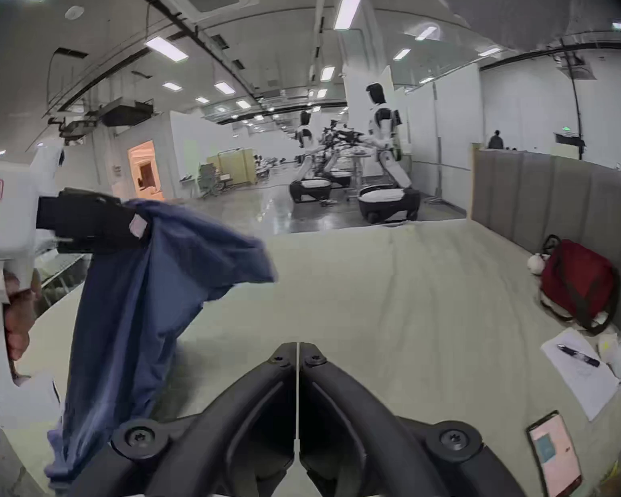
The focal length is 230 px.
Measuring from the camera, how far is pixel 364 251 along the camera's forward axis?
2.565 feet

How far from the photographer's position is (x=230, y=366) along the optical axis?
0.367 meters

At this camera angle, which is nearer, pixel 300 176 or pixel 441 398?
pixel 441 398

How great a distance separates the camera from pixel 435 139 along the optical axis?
275.7 cm

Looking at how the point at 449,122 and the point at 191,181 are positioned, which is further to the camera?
the point at 191,181

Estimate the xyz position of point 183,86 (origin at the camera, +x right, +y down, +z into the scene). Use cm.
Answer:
(-446.4, -587.0, 595.5)

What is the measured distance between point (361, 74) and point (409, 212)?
4545 millimetres

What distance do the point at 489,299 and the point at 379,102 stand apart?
2389mm

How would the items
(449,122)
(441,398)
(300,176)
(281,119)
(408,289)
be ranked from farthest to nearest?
(281,119), (300,176), (449,122), (408,289), (441,398)

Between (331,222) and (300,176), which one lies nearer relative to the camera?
(331,222)

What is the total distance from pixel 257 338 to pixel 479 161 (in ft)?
3.726

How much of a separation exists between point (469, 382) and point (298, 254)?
0.653m

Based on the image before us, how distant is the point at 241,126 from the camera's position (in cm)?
706.2

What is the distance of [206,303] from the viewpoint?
0.566 metres

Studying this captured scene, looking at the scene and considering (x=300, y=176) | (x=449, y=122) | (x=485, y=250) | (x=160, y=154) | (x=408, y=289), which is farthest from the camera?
(x=160, y=154)

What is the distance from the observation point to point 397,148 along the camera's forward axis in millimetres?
2309

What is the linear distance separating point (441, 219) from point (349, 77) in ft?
15.096

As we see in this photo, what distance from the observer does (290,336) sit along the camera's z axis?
1.425 ft

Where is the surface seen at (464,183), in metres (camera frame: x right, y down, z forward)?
(1.901, -0.789, 2.331)

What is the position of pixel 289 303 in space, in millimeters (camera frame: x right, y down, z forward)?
(-51, 133, 544)

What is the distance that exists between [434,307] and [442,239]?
43.2cm

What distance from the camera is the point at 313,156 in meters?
3.613

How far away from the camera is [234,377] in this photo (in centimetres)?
34.3
